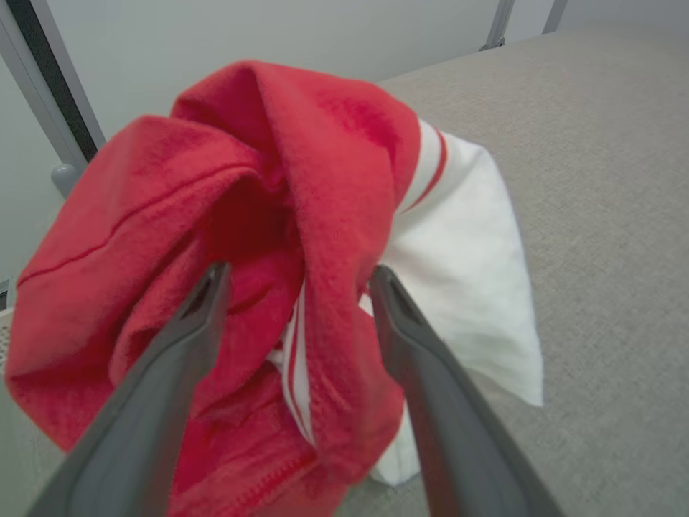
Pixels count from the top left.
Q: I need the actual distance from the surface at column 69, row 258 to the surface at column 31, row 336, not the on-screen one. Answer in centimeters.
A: My estimate is 2.6 centimetres.
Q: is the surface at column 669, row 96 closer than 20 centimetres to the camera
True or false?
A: False
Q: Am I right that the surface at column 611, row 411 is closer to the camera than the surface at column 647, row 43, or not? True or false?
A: True
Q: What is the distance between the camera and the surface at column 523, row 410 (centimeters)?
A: The camera is 17.3 centimetres from the surface at column 523, row 410.
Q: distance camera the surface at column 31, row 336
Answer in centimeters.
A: About 9.0 centimetres from the camera.
